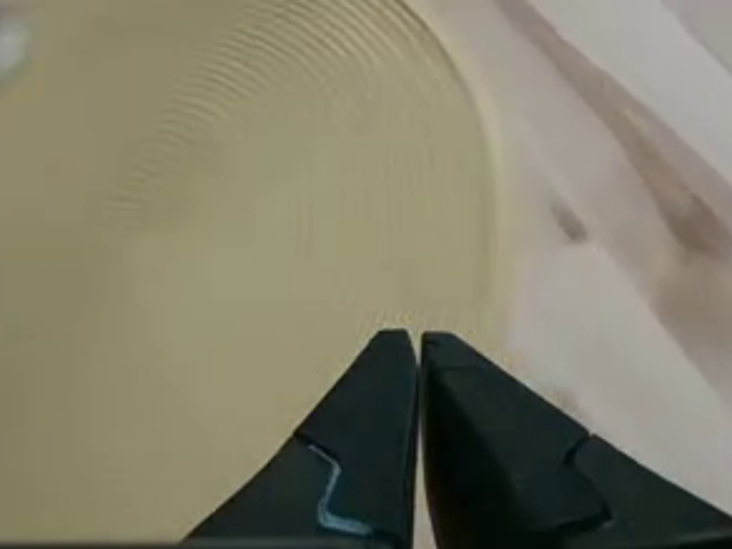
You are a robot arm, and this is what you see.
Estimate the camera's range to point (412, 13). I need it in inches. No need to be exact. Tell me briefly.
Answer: The range from the camera to point (412, 13) is 15 in.
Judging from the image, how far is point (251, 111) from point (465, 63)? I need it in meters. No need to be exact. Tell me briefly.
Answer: Point (251, 111) and point (465, 63) are 0.10 m apart.
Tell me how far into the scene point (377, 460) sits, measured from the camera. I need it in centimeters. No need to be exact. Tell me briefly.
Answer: Along the camera's viewing axis, point (377, 460) is 7 cm out.
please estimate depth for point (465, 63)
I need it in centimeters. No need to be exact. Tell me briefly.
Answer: Point (465, 63) is at a depth of 38 cm.
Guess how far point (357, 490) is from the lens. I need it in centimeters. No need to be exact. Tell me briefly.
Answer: Point (357, 490) appears at a camera distance of 7 cm.
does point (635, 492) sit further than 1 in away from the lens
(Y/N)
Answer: Y.
